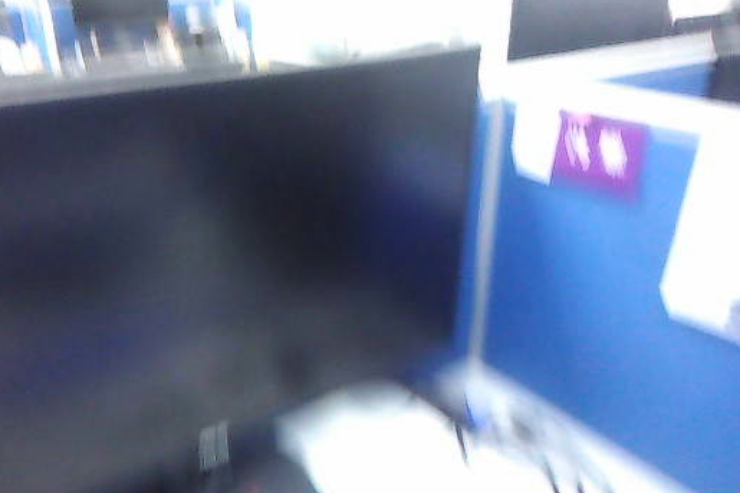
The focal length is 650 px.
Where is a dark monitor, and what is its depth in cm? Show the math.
Pixel: (558, 15)
Endpoints: (512, 20), (670, 20)
Size in the image = 670 − 512 = 158 px
True size ≈ 41.2 cm
Depth = focal length × true size / size in the image = 650 × 41.2 / 158 = 169.5 cm
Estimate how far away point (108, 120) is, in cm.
45.4
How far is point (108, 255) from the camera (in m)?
0.490
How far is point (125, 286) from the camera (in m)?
0.508
